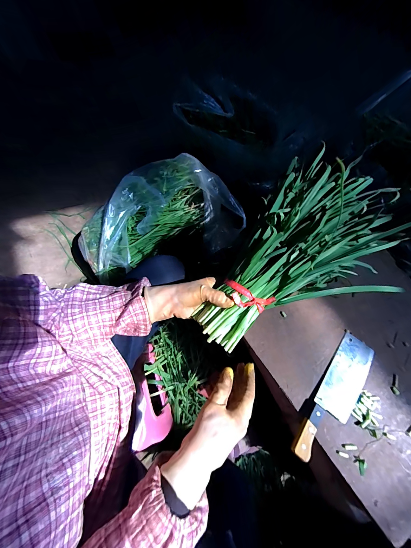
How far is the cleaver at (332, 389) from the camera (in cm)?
41.0
